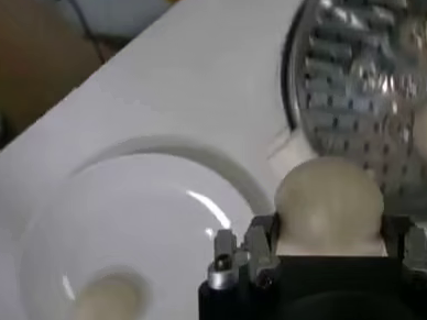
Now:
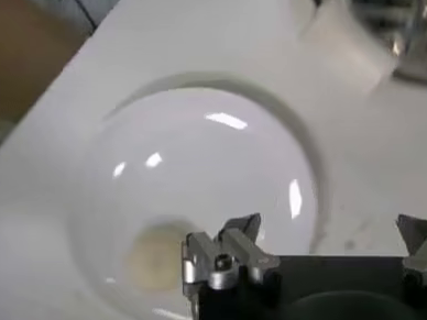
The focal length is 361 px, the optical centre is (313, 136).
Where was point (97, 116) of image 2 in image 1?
[67, 163]
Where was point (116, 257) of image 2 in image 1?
[59, 301]
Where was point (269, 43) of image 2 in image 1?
[245, 121]
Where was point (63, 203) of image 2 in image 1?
[16, 242]
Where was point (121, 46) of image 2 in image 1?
[104, 102]
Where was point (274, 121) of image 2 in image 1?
[236, 197]
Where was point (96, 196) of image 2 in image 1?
[51, 240]
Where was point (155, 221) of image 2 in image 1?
[105, 271]
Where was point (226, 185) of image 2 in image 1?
[179, 246]
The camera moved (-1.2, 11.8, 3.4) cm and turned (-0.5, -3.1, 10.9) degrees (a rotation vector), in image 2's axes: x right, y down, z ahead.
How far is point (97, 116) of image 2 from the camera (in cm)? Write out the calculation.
Same point in image 1: (67, 163)
Lens distortion: small
With the camera's turn undone = (67, 163) rotated by (0.5, 3.1, -10.9) degrees = (104, 202)
Parallax in y = 202 - 116 = 86 px
Pixels from centre = 202 - 136 = 66 px
Depth = (focal length * move down - pixels from centre * move ahead) / parallax = (361 * 11.8 - 66 * 3.4) / 86 = (4259.8 - 224.4) / 86 = 4035.4 / 86 = 46.9 cm
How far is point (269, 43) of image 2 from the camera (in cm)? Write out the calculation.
Same point in image 1: (245, 121)
Lens distortion: small
With the camera's turn undone = (245, 121) rotated by (0.5, 3.1, -10.9) degrees = (263, 129)
Parallax in y = 129 - 43 = 86 px
Pixels from centre = 129 - 136 = -7 px
Depth = (focal length * move down - pixels from centre * move ahead) / parallax = (361 * 11.8 - (-7) * 3.4) / 86 = (4259.8 - (-23.8)) / 86 = 4283.6 / 86 = 49.8 cm
